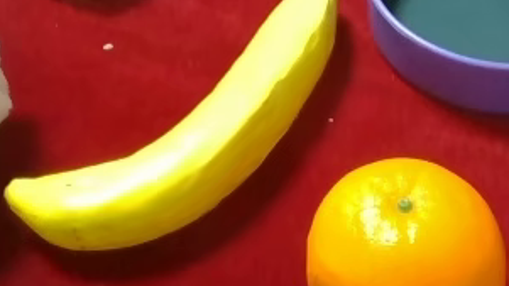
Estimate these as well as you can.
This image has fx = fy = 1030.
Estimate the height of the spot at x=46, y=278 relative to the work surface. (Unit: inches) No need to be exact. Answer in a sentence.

Its height is 0 inches.

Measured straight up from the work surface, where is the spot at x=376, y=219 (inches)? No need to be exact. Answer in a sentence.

It's 3 inches up.

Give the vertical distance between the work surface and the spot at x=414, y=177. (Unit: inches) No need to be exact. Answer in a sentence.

It's 3 inches up.

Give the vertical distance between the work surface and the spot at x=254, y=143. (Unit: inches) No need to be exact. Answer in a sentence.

It's 1 inch up.

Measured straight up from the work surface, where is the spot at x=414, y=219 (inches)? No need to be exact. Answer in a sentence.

Its height is 3 inches.

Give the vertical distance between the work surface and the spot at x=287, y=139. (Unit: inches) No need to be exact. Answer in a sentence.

It's 0 inches up.

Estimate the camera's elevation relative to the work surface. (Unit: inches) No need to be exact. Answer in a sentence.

It's 15 inches up.

